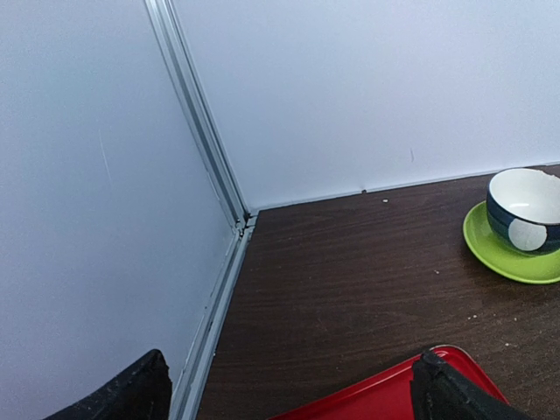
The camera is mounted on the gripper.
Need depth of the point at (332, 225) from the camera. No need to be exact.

40 cm

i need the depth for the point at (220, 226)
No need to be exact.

46 cm

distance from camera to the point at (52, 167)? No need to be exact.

18 cm

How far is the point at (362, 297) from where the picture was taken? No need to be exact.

29 cm

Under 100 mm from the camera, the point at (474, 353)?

no

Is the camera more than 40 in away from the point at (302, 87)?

no

